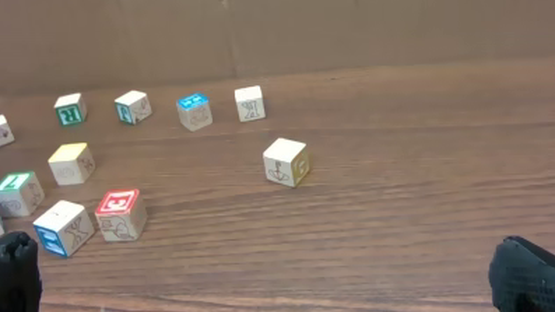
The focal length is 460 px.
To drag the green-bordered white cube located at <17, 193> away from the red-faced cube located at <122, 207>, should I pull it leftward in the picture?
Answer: yes
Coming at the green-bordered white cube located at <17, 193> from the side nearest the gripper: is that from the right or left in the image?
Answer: right
